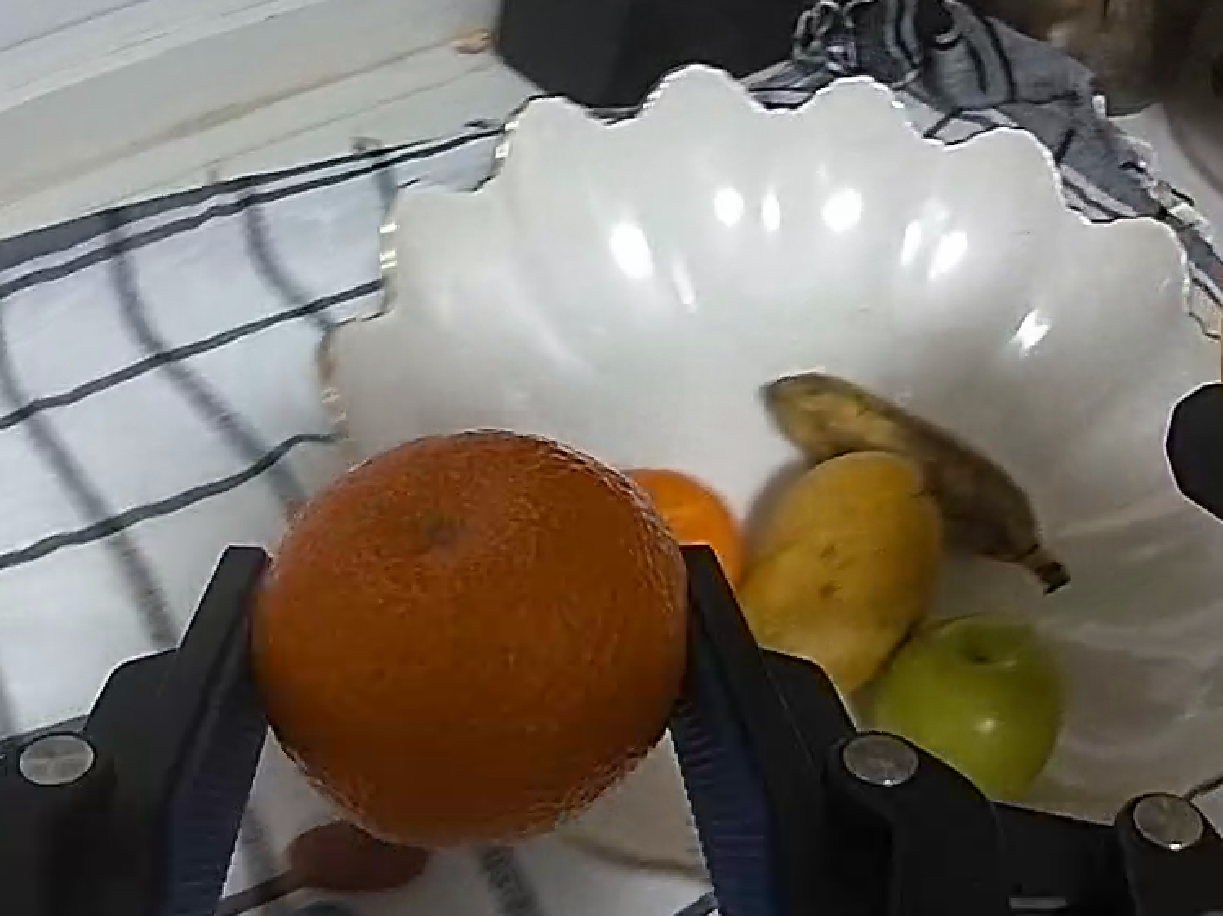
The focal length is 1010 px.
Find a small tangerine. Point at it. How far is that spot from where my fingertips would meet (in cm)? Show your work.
Where the fingertips would meet: at (462, 578), depth ~ 13.1 cm
Small tangerine: at (704, 511), depth ~ 24.5 cm
Ahead = object depth - fingertip depth = 24.5 - 13.1 = 11.4 cm
Right of the fingertips ~ 6.1 cm
Down from the fingertips ~ 1.4 cm
Straight-line distance = sqrt(ahead**2 + right**2 + down**2) = sqrt(11.4**2 + 6.1**2 + 1.4**2) = 13.0 cm
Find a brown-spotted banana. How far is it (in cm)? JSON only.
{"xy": [925, 444], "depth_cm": 26.5}
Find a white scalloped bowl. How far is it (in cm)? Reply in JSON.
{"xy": [804, 250], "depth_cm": 34.1}
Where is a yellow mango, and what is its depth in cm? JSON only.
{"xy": [843, 560], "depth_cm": 23.2}
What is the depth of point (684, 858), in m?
0.171
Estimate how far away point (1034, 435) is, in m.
0.297
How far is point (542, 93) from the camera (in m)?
0.460
